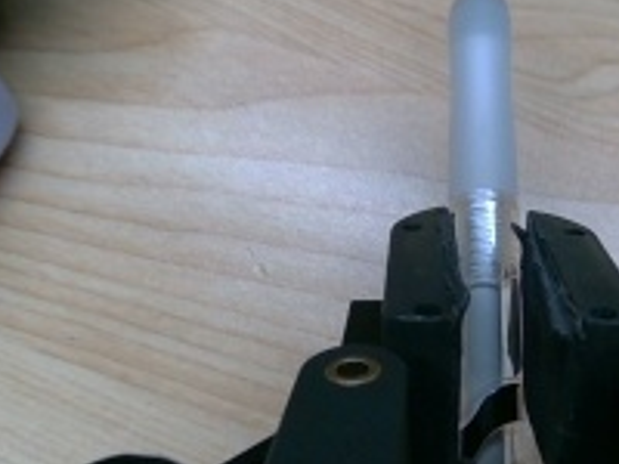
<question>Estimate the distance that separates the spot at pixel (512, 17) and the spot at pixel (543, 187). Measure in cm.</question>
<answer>The direct distance between the spot at pixel (512, 17) and the spot at pixel (543, 187) works out to 4.8 cm.</answer>
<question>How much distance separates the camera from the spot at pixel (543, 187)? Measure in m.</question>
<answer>The distance between the lens and the spot at pixel (543, 187) is 0.144 m.</answer>
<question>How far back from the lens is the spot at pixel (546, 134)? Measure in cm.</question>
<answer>The distance between the lens and the spot at pixel (546, 134) is 14.9 cm.</answer>
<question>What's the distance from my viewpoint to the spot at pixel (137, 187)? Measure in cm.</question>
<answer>The camera is separated from the spot at pixel (137, 187) by 15.9 cm.</answer>
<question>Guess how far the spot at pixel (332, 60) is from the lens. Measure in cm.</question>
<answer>The camera is separated from the spot at pixel (332, 60) by 16.6 cm.</answer>
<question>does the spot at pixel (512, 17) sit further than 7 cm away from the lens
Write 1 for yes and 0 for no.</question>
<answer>1</answer>
